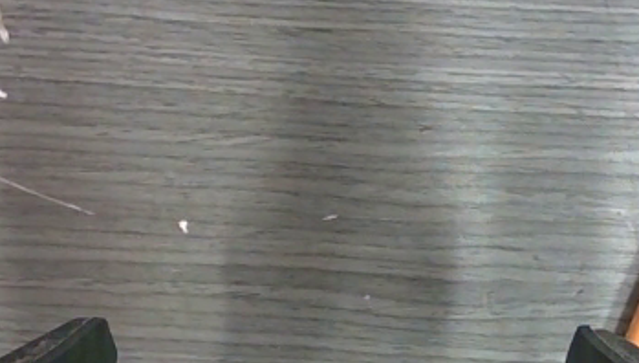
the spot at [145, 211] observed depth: 0.200 m
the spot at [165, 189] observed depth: 0.200 m
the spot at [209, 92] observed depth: 0.198 m
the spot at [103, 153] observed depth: 0.200 m
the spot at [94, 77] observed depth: 0.200 m
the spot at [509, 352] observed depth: 0.196 m
